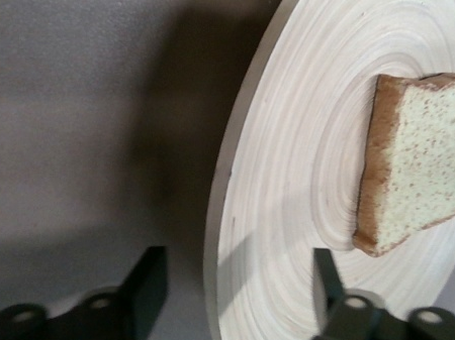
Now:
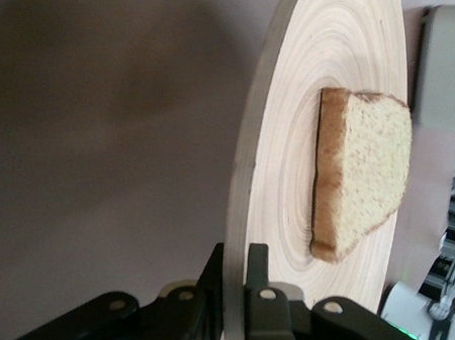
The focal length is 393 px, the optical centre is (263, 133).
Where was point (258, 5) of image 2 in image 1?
out of view
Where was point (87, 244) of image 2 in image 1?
out of view
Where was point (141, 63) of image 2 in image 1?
out of view
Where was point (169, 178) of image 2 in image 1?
out of view
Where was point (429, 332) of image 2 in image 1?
out of view
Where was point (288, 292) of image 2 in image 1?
moved
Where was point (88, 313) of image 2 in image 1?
on the gripper
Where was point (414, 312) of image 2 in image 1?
out of view
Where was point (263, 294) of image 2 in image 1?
on the gripper
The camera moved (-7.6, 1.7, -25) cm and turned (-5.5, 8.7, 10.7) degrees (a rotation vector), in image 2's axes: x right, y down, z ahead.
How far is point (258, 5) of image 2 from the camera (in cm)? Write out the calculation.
Same point in image 1: out of view, so can't triangulate
Depth by eye ≈ 35.0 cm
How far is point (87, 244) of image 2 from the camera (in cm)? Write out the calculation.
Same point in image 1: out of view, so can't triangulate
Depth by eye ≈ 25.2 cm
